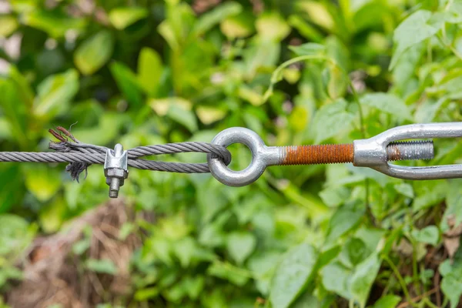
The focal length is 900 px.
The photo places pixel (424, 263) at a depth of ninety-one centimetres.
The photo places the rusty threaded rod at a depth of seventy-two centimetres.
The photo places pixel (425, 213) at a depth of ninety-two centimetres.
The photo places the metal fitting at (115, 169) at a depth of seventy-three centimetres.
